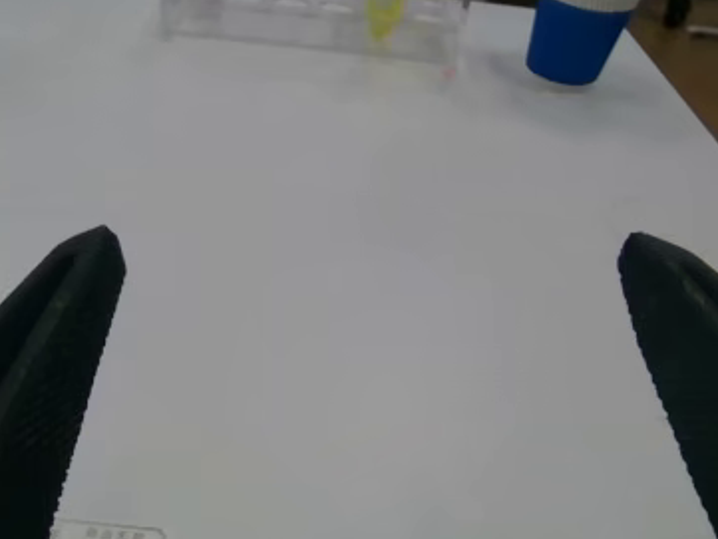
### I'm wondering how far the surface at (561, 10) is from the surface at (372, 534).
around 15.8in

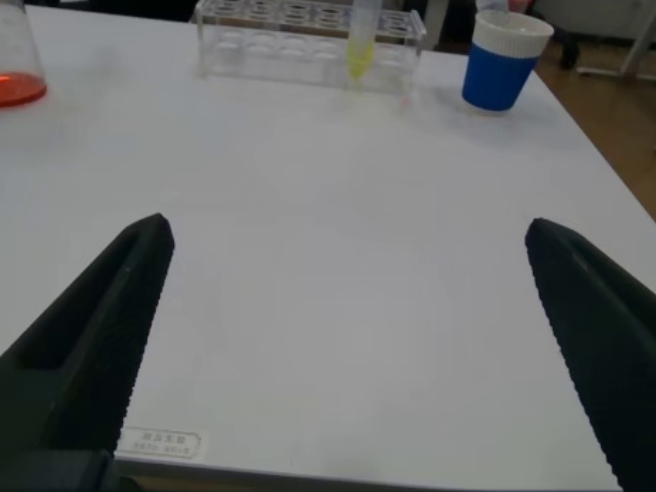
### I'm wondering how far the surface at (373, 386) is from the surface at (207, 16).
around 16.2in

